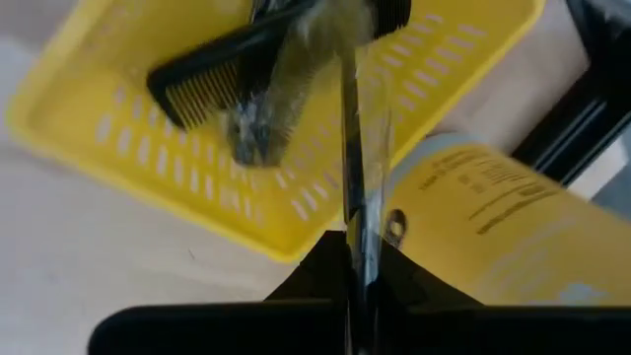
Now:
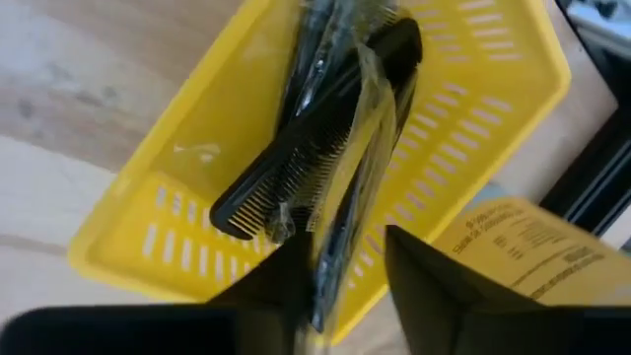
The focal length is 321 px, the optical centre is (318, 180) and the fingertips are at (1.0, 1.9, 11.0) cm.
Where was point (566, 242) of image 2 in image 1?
[524, 180]
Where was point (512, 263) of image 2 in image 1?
[474, 197]
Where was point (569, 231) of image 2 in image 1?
[531, 174]
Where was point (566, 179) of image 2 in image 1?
[536, 133]
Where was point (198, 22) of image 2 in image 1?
out of view
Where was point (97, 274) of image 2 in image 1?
[42, 143]
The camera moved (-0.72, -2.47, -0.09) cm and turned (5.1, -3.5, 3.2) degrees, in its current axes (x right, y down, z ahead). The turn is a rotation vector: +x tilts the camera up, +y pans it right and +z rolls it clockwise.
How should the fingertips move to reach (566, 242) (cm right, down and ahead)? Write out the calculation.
Same point in image 1: (524, 180)
Lens distortion: small
Corrected for the turn = (524, 180) rotated by (-5.1, 3.5, -3.2) degrees = (554, 197)
Parallax in y = 197 - 242 = -45 px
Pixels from centre = 197 - 180 = 17 px
Depth = (focal length · move down - pixels from centre · move ahead) / parallax = (321 · (-2.47) - 17 · (-0.09)) / (-45) = (-792.87 - (-1.53)) / (-45) = -791.34 / (-45) = 17.6 cm
Right of the camera ≈ 13.8 cm
Down from the camera ≈ 3.4 cm
From the fingertips = (right, down, depth) - fingertips = (13.8, 3.4, 17.6) - (1.0, 1.9, 11.0) = (12.8, 1.5, 6.6) cm
If I closed now, would that point be between the fingertips? no
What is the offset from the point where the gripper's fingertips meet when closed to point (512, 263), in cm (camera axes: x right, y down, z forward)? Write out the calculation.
Same point in image 1: (474, 197)
Lens distortion: small
Corrected for the turn = (474, 197) rotated by (-5.1, 3.5, -3.2) degrees = (502, 217)
Parallax in y = 217 - 263 = -46 px
Pixels from centre = 217 - 180 = 37 px
Depth = (focal length · move down - pixels from centre · move ahead) / parallax = (321 · (-2.47) - 37 · (-0.09)) / (-46) = (-792.87 - (-3.33)) / (-46) = -789.54 / (-46) = 17.2 cm
Right of the camera = (x - centre x) · depth / focal length = (512 - 318) · 17.2 / 321 = 10.4 cm
Down from the camera = (y - centre y) · depth / focal length = (263 - 180) · 17.2 / 321 = 4.4 cm
From the fingertips = (right, down, depth) - fingertips = (10.4, 4.4, 17.2) - (1.0, 1.9, 11.0) = (9.4, 2.5, 6.2) cm
If I closed now, would that point be between the fingertips? no
